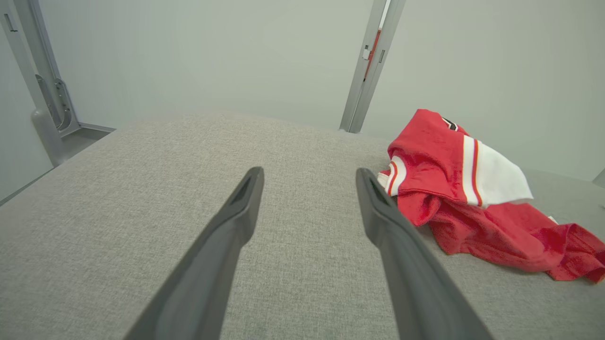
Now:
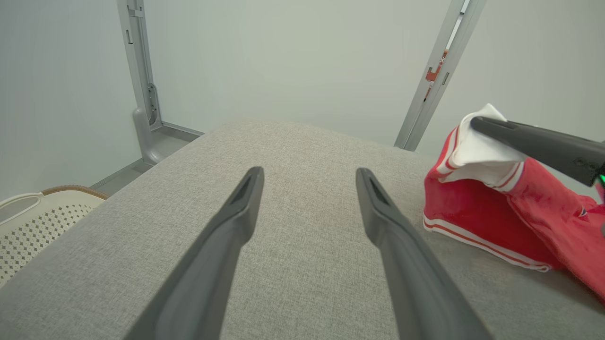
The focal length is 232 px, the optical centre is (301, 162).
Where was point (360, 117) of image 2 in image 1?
[302, 102]
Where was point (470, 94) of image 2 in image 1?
[405, 71]
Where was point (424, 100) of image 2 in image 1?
[364, 80]
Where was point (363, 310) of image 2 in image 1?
[285, 327]
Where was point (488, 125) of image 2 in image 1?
moved
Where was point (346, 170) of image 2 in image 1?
[277, 160]
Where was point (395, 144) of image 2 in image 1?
[340, 127]
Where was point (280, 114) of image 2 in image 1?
[217, 104]
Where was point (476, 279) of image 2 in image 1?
hidden
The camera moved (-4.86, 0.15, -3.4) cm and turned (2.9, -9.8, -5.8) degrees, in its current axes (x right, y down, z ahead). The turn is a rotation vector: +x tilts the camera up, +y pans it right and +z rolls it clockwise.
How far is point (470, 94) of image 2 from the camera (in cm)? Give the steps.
Same point in image 1: (405, 71)
Lens distortion: small
With the camera's turn undone = (405, 71) rotated by (-2.9, 9.8, 5.8) degrees = (464, 90)
Disparity in x = 464 − 470 = -6 px, too small to triangulate
Depth by eye ≈ 65.1 cm
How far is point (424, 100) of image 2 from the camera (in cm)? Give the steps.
Same point in image 1: (364, 80)
Lens distortion: small
With the camera's turn undone = (364, 80) rotated by (-2.9, 9.8, 5.8) degrees = (416, 97)
Disparity in x = 416 − 424 = -8 px, too small to triangulate
Depth by eye ≈ 69.5 cm
